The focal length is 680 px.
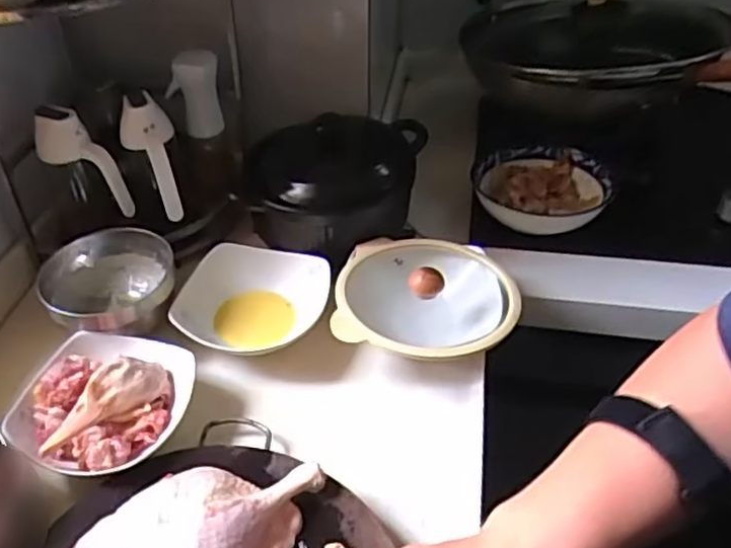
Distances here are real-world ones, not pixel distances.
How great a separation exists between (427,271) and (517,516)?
35.9 centimetres

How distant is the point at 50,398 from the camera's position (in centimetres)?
63.7

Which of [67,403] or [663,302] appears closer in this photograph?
[67,403]

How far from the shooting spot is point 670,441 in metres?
0.376

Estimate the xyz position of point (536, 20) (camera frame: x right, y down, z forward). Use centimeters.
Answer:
(24.9, -37.9, 107.1)

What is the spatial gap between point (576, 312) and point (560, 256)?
0.085 meters

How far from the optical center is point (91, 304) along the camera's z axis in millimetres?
769

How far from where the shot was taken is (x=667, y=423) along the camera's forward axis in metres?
0.379

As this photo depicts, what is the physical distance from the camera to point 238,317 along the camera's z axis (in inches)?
30.75

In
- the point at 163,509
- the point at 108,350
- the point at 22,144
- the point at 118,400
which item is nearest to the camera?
the point at 163,509

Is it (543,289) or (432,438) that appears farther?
(543,289)

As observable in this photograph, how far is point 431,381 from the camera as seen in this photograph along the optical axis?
28.59 inches

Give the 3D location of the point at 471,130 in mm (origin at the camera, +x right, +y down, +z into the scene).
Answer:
(197, -277, 1357)

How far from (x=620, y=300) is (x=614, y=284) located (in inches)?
1.05

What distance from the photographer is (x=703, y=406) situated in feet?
1.241

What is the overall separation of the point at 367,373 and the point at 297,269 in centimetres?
16.5

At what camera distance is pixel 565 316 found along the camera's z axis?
0.845 m

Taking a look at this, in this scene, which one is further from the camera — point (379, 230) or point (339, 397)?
point (379, 230)

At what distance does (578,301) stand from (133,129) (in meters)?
0.564

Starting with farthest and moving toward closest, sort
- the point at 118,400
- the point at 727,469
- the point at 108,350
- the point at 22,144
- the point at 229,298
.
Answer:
the point at 22,144, the point at 229,298, the point at 108,350, the point at 118,400, the point at 727,469

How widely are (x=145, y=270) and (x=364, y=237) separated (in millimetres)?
277

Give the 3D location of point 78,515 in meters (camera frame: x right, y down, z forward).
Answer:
(-0.256, 0.216, 0.568)

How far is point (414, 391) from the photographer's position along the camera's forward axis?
726mm
